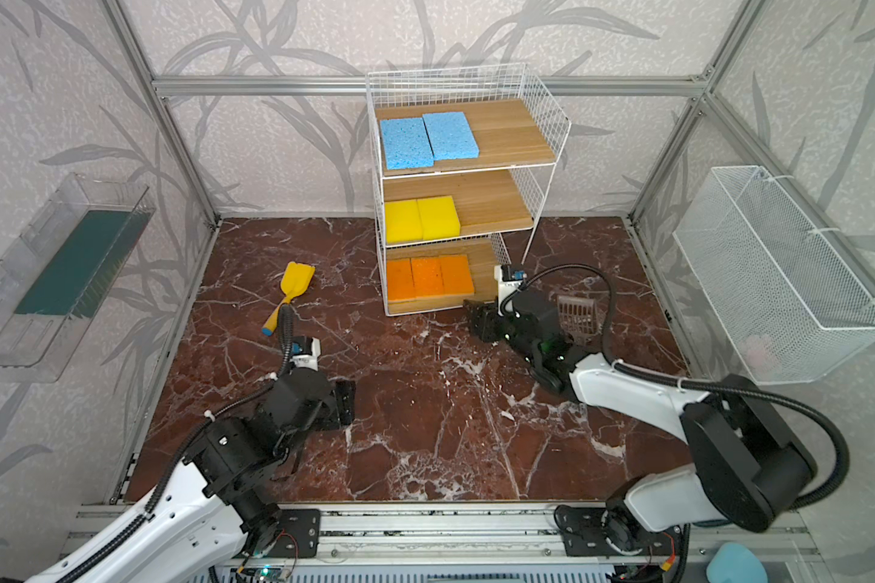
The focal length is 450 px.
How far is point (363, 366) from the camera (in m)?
0.957
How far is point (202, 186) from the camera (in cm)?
118.1
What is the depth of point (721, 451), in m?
0.441
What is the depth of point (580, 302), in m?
1.038
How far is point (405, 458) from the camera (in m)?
0.836
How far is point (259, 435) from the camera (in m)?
0.563
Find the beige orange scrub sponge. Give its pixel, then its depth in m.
(406, 277), 1.068 m
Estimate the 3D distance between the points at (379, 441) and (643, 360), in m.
0.585
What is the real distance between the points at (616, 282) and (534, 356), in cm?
52.7
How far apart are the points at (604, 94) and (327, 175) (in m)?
0.693
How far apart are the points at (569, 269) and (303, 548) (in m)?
0.834
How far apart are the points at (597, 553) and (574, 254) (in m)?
0.667
